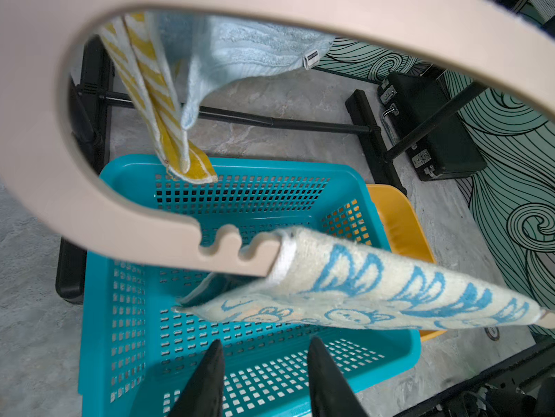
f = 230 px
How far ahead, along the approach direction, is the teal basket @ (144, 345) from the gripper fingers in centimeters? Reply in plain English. 11.7cm from the fingertips.
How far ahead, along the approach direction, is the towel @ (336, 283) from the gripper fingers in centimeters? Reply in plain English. 1.9cm from the fingertips.
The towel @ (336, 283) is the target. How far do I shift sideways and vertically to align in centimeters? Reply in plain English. 3.2cm right and 1.3cm up, roughly.
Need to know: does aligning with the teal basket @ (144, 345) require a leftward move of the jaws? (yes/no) Yes.
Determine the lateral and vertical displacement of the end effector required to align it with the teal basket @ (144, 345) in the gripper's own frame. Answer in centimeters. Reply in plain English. The gripper should go 14.3cm left and 16.5cm down.
